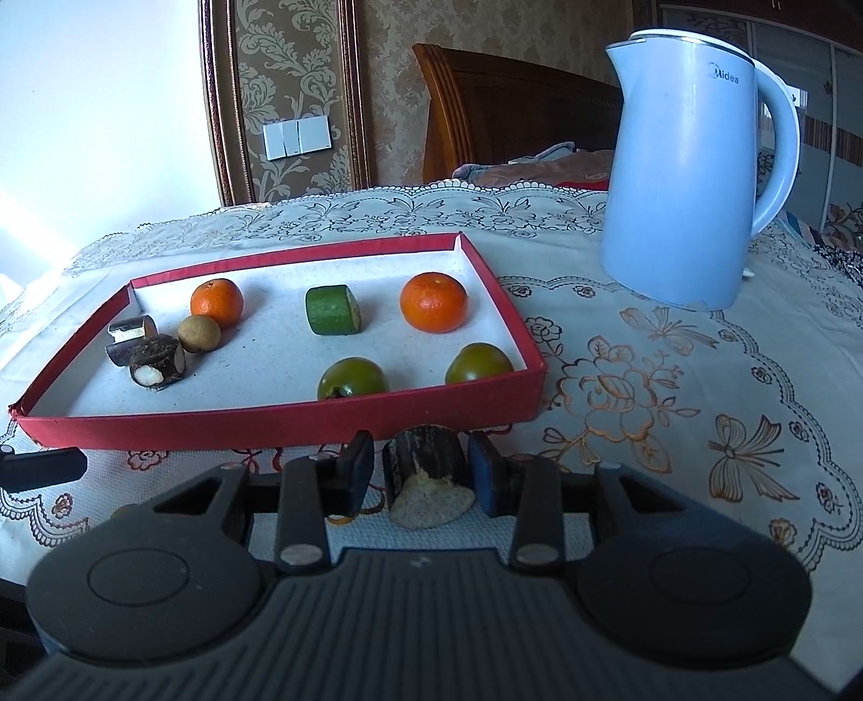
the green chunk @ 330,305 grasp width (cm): 3.4
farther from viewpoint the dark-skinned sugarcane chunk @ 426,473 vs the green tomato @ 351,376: green tomato
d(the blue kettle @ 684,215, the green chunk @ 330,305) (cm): 27.7
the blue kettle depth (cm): 25.7
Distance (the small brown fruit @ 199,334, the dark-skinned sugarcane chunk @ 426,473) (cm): 20.8
